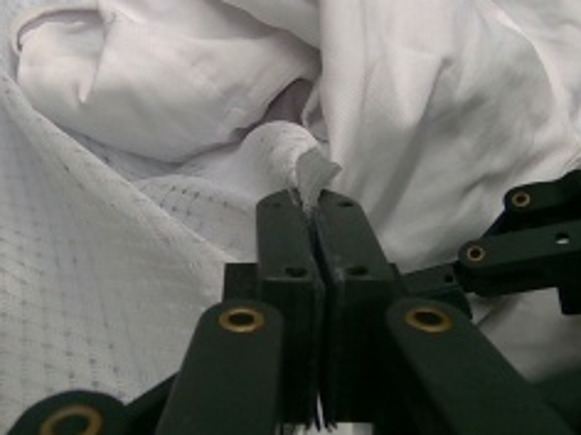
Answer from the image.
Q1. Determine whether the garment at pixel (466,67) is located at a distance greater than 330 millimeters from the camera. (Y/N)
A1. N

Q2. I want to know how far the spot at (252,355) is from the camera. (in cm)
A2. It's 6.5 centimeters away.

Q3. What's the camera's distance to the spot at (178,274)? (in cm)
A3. Roughly 15.7 centimeters.

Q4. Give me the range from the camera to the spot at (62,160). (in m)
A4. Roughly 0.168 meters.

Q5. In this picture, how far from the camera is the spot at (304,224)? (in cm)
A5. 9.9 centimeters from the camera.

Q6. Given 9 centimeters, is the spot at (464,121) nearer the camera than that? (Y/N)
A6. N

